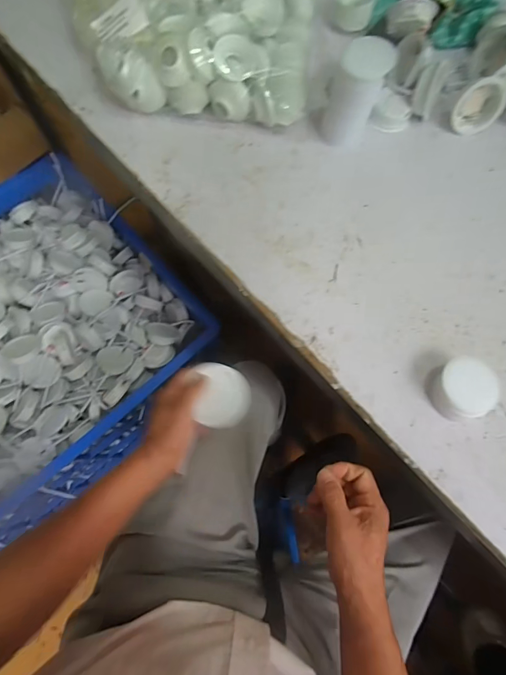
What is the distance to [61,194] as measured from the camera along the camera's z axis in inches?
37.57

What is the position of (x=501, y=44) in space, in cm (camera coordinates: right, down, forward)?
(37.0, -43.7, 54.6)

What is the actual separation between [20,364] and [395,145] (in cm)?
77.3

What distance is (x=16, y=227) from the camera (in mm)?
843

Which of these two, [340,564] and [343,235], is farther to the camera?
[343,235]

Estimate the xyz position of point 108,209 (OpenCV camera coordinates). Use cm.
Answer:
(-33.8, -30.2, 86.4)

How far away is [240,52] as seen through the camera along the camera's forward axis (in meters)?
0.486

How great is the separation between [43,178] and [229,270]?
28.77 inches

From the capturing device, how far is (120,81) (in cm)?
49.2

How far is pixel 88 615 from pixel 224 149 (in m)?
0.596

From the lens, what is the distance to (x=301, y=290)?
0.462 m

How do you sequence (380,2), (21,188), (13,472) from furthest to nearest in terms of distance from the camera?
1. (21,188)
2. (13,472)
3. (380,2)

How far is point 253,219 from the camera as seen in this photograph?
0.492 meters

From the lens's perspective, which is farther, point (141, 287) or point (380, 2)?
point (141, 287)

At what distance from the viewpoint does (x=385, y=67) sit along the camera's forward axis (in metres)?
0.458

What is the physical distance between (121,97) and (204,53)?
128 millimetres

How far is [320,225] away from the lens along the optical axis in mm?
494

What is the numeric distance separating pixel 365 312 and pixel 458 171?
273mm

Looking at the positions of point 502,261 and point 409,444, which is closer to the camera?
point 409,444

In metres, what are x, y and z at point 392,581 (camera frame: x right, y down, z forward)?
(0.180, 0.315, 0.469)

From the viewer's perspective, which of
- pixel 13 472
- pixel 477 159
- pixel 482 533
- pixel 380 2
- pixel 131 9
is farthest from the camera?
pixel 13 472

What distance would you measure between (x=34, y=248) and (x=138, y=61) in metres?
0.538

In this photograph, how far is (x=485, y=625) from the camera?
80.8 centimetres
